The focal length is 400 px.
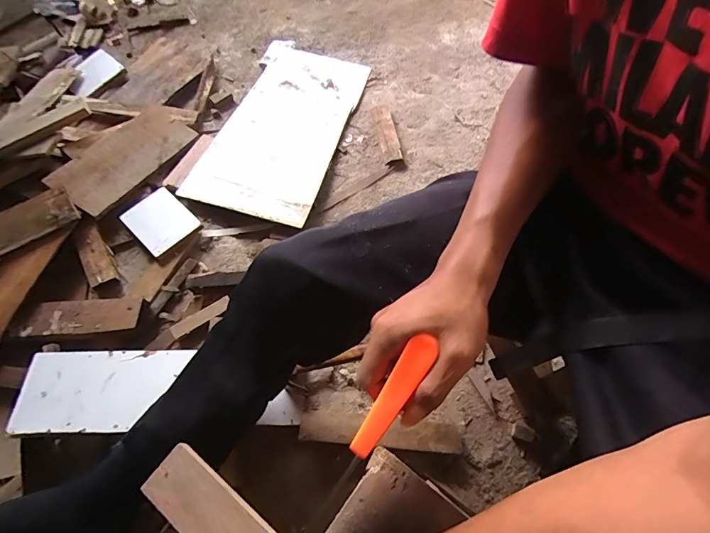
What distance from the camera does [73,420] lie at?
0.567 meters

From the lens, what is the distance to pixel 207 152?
87.6 cm

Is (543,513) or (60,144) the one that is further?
(60,144)

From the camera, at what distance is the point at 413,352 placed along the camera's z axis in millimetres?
287

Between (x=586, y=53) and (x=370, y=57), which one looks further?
(x=370, y=57)

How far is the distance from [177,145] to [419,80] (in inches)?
24.28

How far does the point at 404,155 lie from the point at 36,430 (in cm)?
80.3

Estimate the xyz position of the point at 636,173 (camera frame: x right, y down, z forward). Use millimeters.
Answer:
(217, -72, 308)

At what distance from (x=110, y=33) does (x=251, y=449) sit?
124.5 cm

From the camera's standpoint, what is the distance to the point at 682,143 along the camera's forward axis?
245mm

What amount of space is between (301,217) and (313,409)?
37.0 cm

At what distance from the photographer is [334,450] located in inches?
23.46

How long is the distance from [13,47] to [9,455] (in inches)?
39.18

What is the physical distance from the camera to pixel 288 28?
114.8cm

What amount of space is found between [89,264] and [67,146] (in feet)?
0.918

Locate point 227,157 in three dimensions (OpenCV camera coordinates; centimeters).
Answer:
(-28.0, -24.0, 87.7)

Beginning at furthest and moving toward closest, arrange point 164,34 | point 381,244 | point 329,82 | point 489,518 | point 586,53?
1. point 164,34
2. point 329,82
3. point 381,244
4. point 586,53
5. point 489,518

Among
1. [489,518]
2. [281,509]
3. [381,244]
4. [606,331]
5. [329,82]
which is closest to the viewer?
[489,518]

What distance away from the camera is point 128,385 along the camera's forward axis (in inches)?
23.74

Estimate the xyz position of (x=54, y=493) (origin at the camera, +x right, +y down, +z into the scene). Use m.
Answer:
(-0.384, 0.290, 0.510)

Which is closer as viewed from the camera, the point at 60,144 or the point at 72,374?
the point at 72,374

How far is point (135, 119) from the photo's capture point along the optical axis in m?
0.877

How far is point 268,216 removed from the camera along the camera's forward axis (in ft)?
2.597
